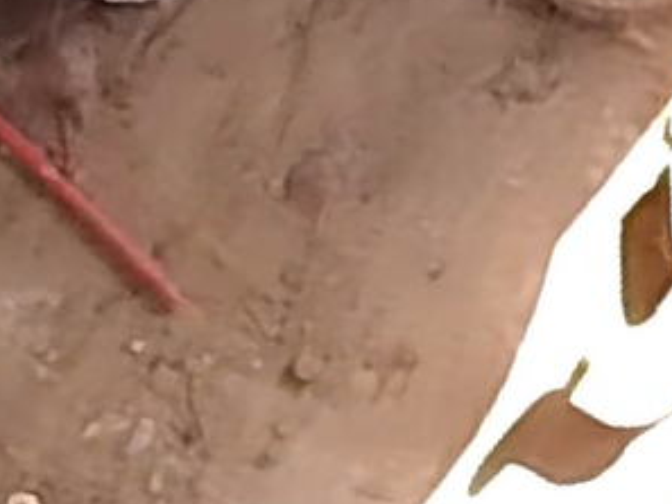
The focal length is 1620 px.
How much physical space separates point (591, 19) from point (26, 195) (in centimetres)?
18.7

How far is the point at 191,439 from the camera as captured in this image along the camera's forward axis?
1.584 feet

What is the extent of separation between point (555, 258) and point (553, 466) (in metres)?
0.06

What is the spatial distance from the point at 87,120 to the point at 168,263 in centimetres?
5.2

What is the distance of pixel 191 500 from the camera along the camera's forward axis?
0.48 metres

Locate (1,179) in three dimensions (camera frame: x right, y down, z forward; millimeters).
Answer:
(-104, -23, 497)

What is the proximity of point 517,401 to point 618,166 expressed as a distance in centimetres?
8.1

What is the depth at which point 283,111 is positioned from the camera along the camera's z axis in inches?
20.14

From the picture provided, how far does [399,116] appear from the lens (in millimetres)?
516

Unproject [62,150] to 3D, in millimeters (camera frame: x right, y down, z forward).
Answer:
(-85, -32, 500)

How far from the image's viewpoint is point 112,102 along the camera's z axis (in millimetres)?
504

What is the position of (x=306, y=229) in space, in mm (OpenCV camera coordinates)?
(-9, -7, 502)

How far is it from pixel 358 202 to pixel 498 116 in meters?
0.05

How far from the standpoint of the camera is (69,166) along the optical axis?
499 millimetres

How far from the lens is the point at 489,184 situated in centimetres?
51.4

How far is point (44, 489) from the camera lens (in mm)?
472

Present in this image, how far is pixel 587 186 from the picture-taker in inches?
20.25

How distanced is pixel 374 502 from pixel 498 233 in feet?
0.30
